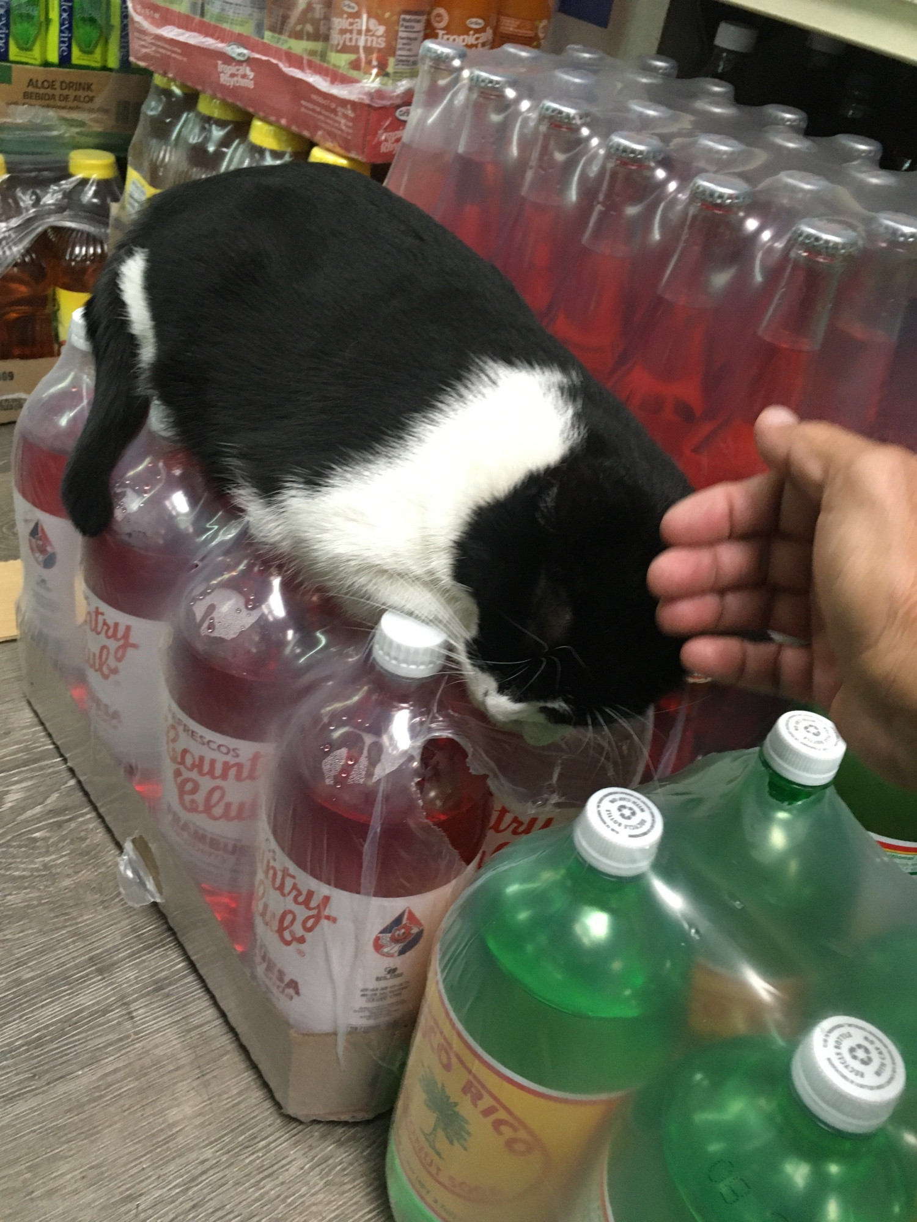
1. Hey, which is nearer the camera, the cardboard tray at pixel <210, 944> or the clear plastic bottle at pixel <364, 838>?
the clear plastic bottle
2. Estimate how far the green soda bottle at pixel <762, 874> lies from the cardboard tray at pixel <210, 944> in the physical scene. I need it in mm.
314 millimetres
3. What's the 3D distance the clear plastic bottle at pixel <364, 838> to the black and white cat at pixel <391, 428> (mm)?
224 millimetres
